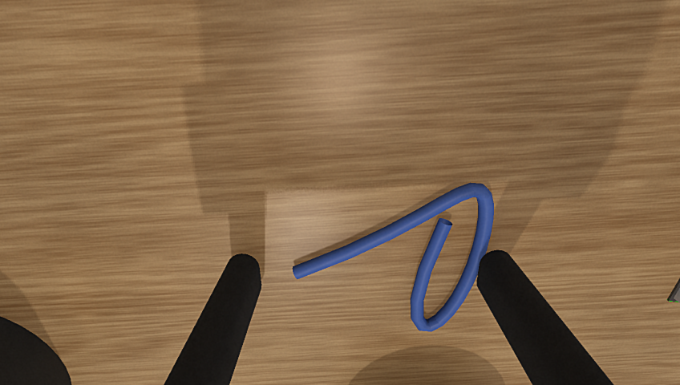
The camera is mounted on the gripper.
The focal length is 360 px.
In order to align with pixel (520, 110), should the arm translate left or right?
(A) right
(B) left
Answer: (A)
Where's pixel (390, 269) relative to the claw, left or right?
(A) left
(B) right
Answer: (B)
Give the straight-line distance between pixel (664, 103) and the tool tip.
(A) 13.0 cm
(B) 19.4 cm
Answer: (A)
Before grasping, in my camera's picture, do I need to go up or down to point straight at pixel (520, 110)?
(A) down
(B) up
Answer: (B)
